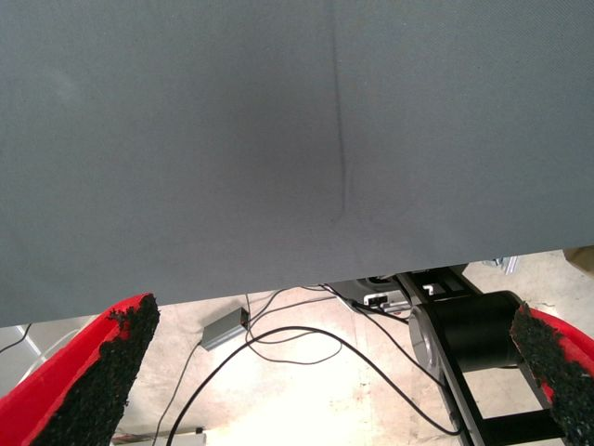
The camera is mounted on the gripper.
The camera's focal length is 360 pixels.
(1) Next: overall length of the small grey box.
Solution: 22 centimetres.
(2) How far away from the viewer does the small grey box sit?
Solution: 152 centimetres.
